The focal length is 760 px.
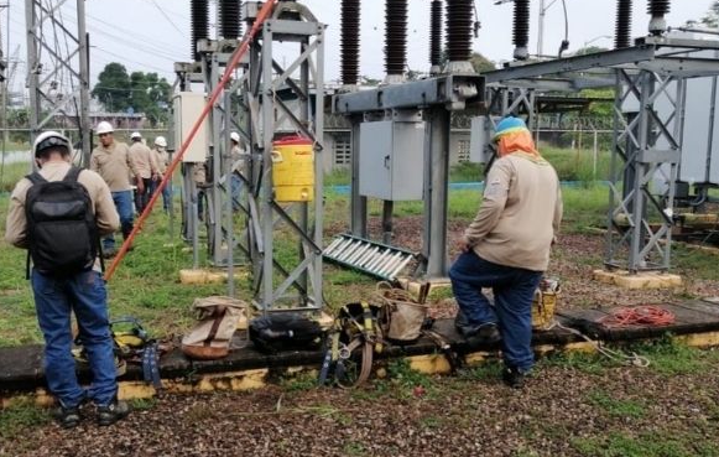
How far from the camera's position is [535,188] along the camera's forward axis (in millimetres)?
5780

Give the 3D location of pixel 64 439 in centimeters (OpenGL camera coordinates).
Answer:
(-190, -135, -487)

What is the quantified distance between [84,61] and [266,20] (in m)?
7.43

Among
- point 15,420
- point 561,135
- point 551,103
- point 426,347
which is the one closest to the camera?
point 15,420

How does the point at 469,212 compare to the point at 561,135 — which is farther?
the point at 561,135

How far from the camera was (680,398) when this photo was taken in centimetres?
582

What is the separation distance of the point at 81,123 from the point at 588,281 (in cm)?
856

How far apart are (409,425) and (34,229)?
9.07 ft

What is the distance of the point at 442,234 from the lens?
9570 mm

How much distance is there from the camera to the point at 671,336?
710 centimetres

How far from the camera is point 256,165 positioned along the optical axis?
6974 millimetres

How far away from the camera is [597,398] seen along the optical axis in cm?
577

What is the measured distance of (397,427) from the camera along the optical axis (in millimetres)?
5139

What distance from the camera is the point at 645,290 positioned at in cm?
1024

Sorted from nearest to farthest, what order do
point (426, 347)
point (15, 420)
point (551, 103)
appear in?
point (15, 420), point (426, 347), point (551, 103)

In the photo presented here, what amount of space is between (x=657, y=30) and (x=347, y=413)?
6.74 meters

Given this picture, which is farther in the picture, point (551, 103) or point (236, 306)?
point (551, 103)

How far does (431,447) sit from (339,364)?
1.25 m

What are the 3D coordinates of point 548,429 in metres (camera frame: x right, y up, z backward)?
(1.30, -1.38, -5.19)

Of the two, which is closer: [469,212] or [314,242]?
[314,242]

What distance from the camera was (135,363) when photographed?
5596mm

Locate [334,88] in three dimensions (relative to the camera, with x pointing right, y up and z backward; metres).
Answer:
(-0.45, 2.55, -13.75)

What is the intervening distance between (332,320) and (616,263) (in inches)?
222
